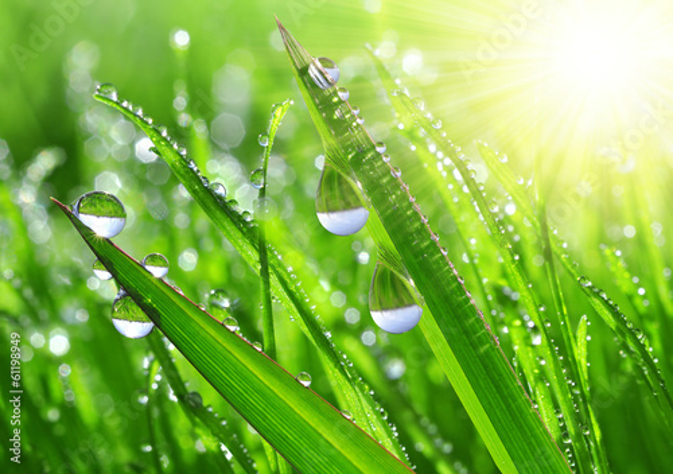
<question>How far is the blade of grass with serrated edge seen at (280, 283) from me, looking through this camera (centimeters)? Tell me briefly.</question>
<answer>7.8 cm, roughly.</answer>
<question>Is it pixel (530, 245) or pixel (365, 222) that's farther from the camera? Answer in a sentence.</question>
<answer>Pixel (530, 245) is the farther one.</answer>
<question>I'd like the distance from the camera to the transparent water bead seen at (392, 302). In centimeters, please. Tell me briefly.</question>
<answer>Somewhere near 7.0 cm.</answer>
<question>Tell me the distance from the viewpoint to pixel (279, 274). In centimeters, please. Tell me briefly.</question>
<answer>7.8 cm.</answer>
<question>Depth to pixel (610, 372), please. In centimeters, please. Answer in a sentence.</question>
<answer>It's about 11.0 cm away.</answer>
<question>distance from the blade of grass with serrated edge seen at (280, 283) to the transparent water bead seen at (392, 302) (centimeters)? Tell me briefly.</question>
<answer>Best guess: 1.2 cm.</answer>
